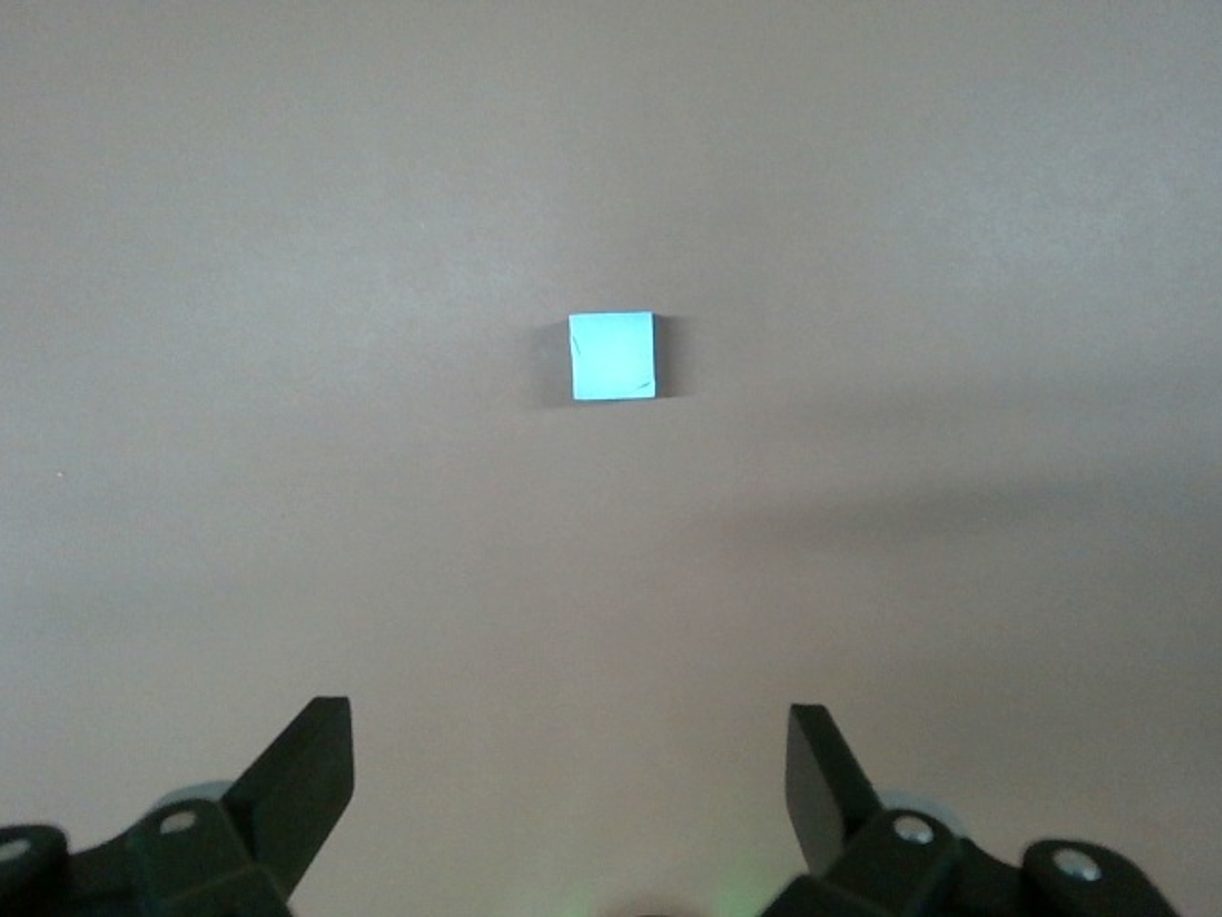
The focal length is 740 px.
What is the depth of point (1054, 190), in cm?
54.6
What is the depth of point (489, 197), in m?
0.569
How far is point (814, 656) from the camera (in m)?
0.617
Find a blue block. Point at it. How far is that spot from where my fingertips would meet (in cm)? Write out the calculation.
Where the fingertips would meet: pixel (570, 746), depth ≈ 16.4 cm
Blue block: pixel (608, 342), depth ≈ 52.8 cm
Ahead = object depth − fingertip depth = 52.8 − 16.4 = 36.4 cm
Right of the fingertips ≈ 0.4 cm
Down from the fingertips ≈ -15.0 cm
Straight-line distance = √(ahead² + right² + down²) = √(36.4² + 0.4² + (-15.0)²) = 39.4 cm
